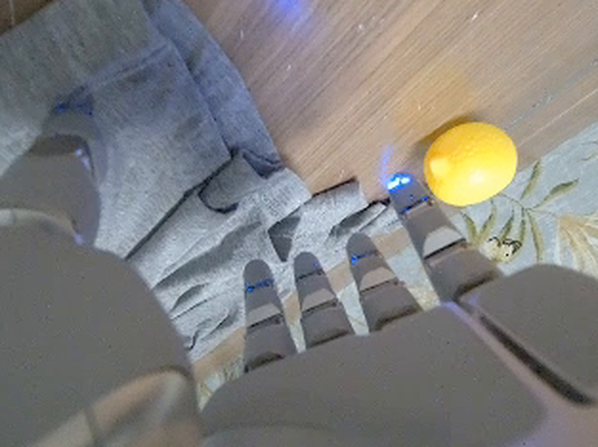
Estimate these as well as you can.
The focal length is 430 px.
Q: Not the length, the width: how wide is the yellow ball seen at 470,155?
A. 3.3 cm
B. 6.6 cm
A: B
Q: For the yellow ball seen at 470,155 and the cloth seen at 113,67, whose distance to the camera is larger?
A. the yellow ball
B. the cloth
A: A
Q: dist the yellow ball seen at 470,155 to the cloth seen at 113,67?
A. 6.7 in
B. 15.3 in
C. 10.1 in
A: C
